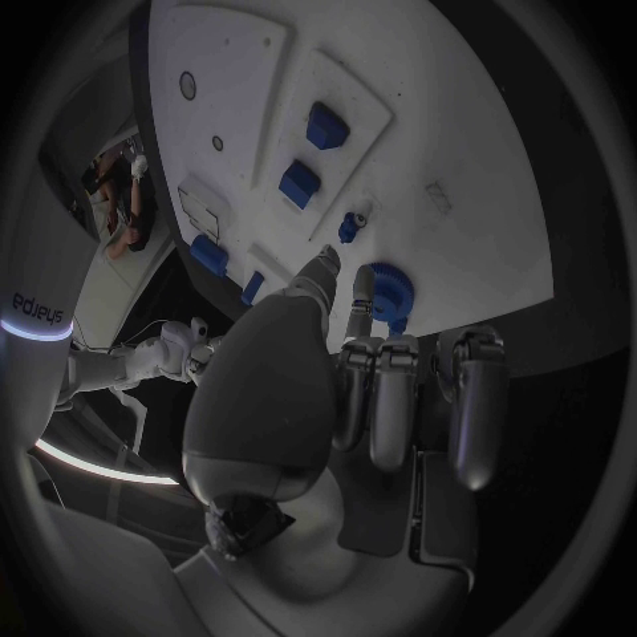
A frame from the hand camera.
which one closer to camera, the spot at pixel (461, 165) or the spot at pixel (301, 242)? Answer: The spot at pixel (461, 165).
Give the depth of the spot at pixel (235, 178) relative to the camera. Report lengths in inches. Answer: 6 in.
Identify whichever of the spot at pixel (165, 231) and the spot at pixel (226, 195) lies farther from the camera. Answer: The spot at pixel (165, 231).
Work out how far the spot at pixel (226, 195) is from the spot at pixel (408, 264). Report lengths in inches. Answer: 8 in.
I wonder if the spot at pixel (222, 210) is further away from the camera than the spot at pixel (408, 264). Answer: Yep.
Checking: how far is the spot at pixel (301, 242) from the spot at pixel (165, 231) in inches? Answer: 69 in.
